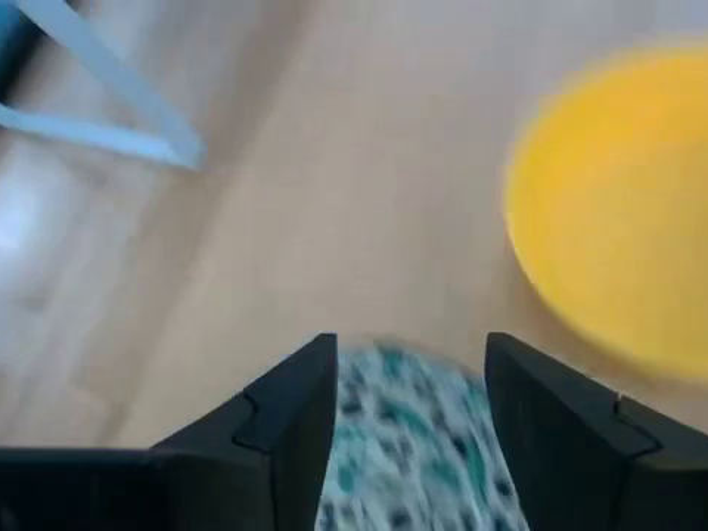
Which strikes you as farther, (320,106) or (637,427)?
(320,106)

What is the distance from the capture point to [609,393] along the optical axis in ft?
0.235

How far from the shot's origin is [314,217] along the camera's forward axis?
0.246 metres

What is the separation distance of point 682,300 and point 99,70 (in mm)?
268

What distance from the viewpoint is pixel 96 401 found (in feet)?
0.780

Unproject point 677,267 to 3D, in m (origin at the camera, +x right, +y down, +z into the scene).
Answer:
(0.128, 0.001, 0.188)

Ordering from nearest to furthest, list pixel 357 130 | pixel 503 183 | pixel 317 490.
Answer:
pixel 317 490
pixel 503 183
pixel 357 130

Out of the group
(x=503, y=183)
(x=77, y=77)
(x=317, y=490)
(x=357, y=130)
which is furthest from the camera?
(x=77, y=77)

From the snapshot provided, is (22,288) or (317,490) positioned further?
(22,288)

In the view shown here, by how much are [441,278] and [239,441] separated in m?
0.166

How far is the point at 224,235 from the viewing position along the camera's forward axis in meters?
0.256

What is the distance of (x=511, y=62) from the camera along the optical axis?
9.83 inches

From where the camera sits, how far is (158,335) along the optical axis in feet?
0.797

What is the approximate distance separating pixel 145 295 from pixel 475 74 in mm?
211

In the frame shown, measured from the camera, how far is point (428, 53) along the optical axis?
0.267 m

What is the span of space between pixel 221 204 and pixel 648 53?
8.13 inches

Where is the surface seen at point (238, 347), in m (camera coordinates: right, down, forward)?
(-0.056, 0.039, 0.229)

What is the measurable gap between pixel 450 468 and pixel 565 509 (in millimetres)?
126

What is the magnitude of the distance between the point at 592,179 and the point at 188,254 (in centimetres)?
20.3

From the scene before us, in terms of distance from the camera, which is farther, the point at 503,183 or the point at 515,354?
the point at 503,183

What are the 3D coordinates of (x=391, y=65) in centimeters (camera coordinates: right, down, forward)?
(2.1, -11.3, 27.1)

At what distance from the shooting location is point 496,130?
9.34 inches

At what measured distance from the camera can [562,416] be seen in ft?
0.220
